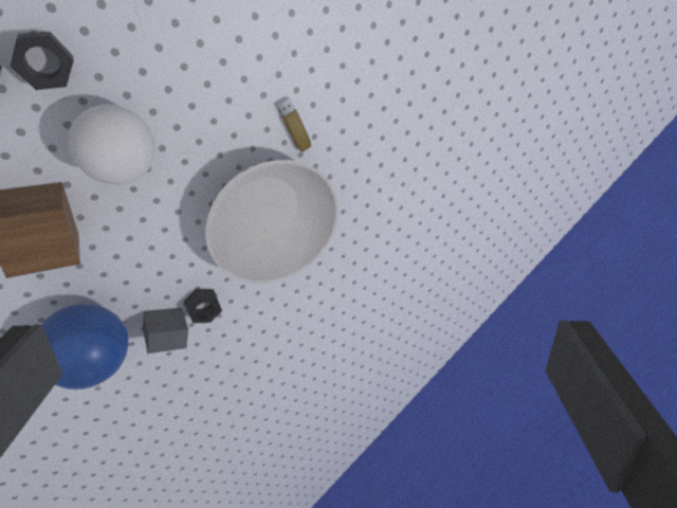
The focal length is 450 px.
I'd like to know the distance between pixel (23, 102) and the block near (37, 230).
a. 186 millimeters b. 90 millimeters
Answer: b
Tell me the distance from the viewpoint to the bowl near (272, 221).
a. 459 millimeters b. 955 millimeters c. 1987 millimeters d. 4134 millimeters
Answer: a
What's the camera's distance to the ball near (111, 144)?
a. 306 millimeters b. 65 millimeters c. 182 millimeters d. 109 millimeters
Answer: a
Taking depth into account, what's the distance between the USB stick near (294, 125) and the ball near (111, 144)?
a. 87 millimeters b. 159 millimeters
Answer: b
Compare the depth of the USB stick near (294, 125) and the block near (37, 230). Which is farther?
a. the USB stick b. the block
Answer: a
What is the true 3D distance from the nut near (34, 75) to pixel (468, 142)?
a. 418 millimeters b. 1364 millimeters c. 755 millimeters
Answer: a
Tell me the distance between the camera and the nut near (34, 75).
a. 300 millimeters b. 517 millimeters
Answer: a
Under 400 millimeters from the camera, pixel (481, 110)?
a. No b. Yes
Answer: a
